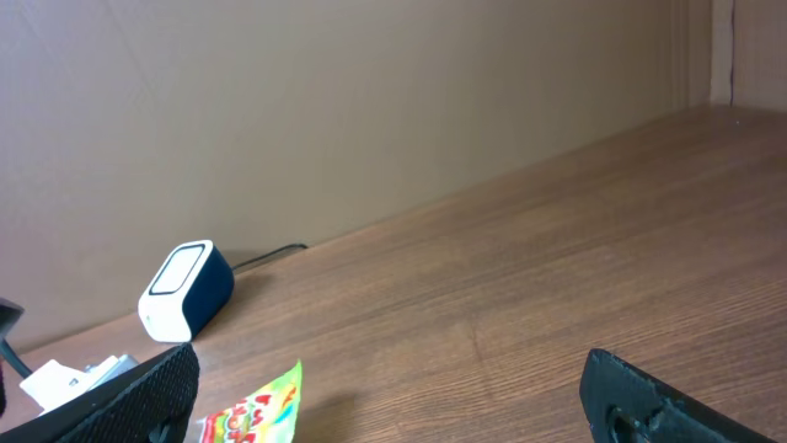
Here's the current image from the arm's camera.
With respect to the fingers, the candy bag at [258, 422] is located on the left.
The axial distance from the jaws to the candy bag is 141mm.
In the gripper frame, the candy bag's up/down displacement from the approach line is 198mm down.
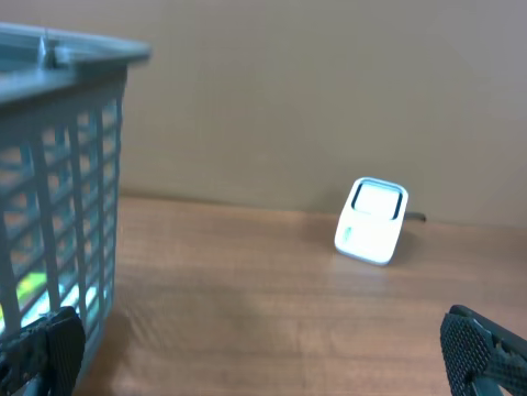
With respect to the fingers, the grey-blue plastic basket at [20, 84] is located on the left.
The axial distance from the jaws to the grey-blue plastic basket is 84mm.
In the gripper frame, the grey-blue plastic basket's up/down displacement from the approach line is 50mm up.
